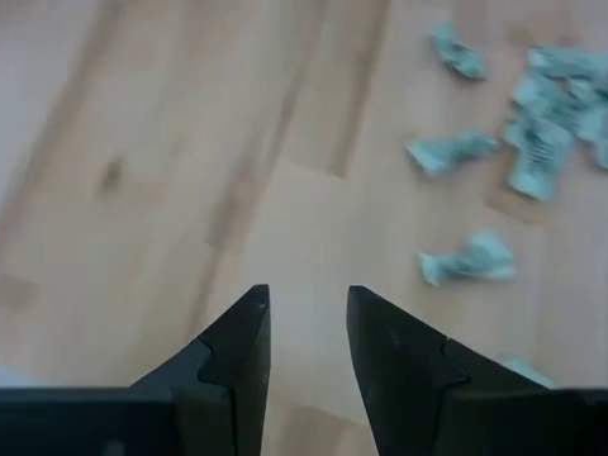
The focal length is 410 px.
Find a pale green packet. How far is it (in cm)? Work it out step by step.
Pixel: (485, 260)
Endpoints: (421, 262), (511, 254)
Size in the image = √((511 - 421)² + (262 - 254)²) = 90 px
Real size ≈ 5.1 cm
Depth = focal length × real size / size in the image = 410 × 5.1 / 90 = 23.2 cm
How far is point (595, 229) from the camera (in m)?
0.258
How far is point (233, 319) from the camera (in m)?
0.084
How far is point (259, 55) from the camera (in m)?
0.261
